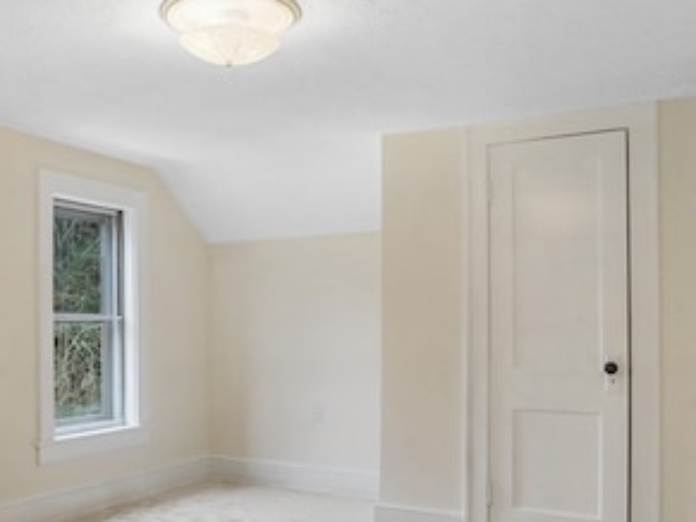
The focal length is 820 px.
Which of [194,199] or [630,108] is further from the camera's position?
[194,199]

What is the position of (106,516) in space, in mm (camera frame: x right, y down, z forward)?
(-1401, 1486, 4569)

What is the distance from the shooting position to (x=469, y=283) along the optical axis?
14.7ft

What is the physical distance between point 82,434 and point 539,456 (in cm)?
254

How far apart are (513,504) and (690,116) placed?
6.65 ft

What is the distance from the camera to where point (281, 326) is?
5.81m

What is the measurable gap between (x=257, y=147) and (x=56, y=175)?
3.88ft

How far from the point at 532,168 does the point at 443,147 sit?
465 millimetres

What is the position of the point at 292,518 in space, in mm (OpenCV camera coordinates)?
(-326, 1499, 4747)

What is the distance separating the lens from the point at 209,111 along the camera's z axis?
411 centimetres

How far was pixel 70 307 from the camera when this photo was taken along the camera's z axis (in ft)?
16.0

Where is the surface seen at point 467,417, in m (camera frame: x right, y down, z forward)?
(0.60, 0.82, 4.41)

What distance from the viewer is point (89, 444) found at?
471 centimetres

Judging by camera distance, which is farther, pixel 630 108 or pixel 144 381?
pixel 144 381

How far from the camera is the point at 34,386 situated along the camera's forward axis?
435 centimetres

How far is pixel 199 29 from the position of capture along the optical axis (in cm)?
271

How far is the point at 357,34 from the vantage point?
10.2 ft

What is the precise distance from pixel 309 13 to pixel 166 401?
339 cm

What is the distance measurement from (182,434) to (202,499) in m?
0.66

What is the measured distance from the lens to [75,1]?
265 cm

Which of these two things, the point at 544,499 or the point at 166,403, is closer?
the point at 544,499
